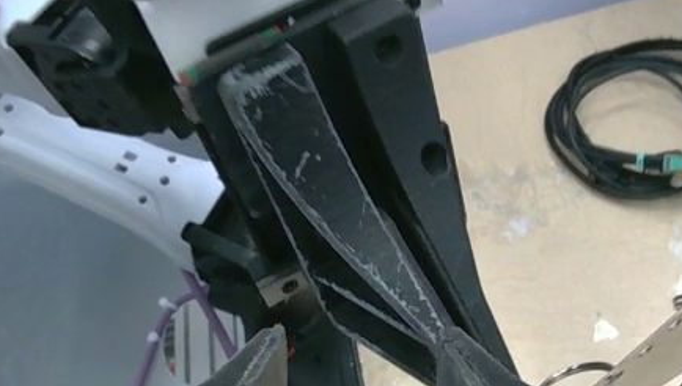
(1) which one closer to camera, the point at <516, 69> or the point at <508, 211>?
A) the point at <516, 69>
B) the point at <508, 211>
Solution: B) the point at <508, 211>
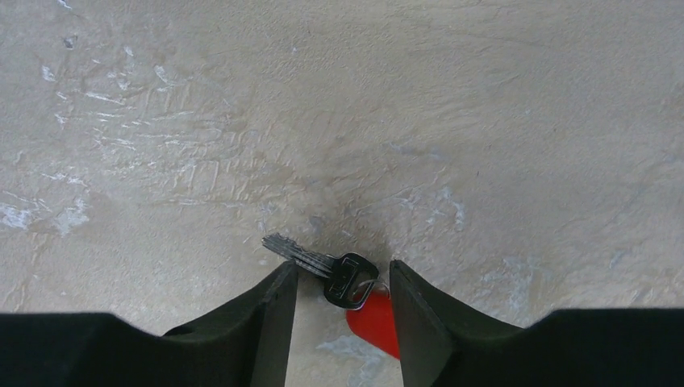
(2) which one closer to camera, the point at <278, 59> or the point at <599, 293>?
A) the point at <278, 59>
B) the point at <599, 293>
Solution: A) the point at <278, 59>
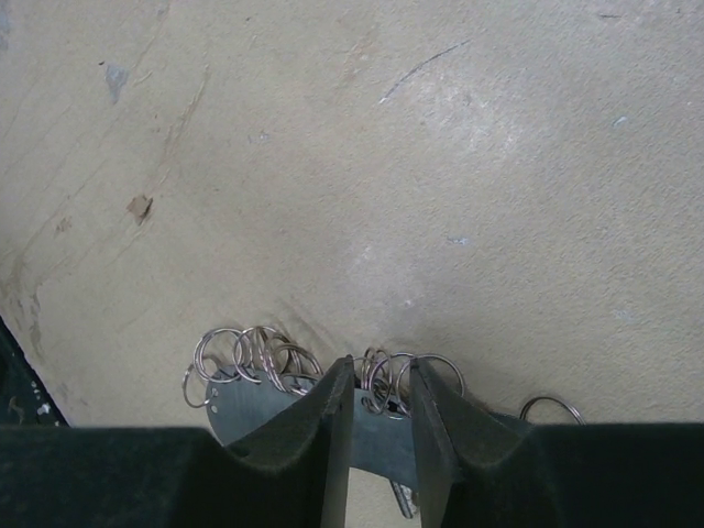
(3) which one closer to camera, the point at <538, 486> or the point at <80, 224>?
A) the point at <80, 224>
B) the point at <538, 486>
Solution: B) the point at <538, 486>
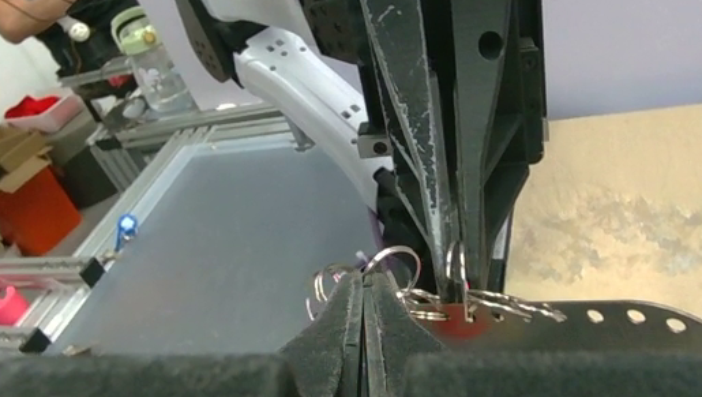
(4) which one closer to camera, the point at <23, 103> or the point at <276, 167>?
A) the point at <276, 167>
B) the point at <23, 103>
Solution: A) the point at <276, 167>
